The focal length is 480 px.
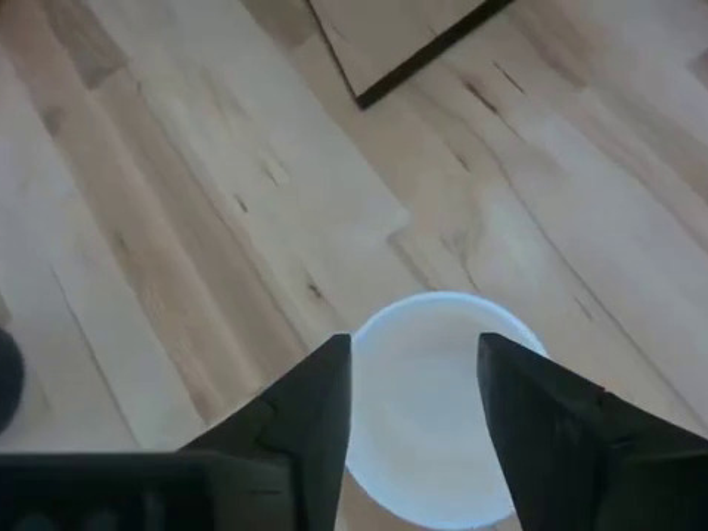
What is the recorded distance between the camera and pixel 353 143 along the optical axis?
0.304 metres

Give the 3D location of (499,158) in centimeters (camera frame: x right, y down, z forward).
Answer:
(8.6, -6.3, 28.1)

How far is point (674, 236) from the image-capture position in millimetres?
251

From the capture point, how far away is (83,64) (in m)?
0.369

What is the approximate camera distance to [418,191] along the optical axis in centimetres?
28.9

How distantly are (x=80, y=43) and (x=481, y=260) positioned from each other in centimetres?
34.6

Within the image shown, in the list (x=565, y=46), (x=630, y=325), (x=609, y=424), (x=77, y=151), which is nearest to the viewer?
(x=609, y=424)

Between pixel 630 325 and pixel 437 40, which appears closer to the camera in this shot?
pixel 630 325

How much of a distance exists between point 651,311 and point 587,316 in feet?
0.105

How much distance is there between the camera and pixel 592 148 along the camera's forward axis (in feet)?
0.885

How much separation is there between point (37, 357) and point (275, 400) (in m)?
0.327

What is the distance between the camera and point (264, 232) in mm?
306

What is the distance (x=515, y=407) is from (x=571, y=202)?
0.215m

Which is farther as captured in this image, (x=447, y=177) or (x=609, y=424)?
(x=447, y=177)

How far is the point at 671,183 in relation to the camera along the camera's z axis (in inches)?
10.09

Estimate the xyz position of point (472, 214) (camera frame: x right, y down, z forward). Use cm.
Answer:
(7.0, -3.0, 27.8)

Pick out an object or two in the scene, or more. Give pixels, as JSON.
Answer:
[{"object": "white mug", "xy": [429, 401]}]

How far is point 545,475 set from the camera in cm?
7.4
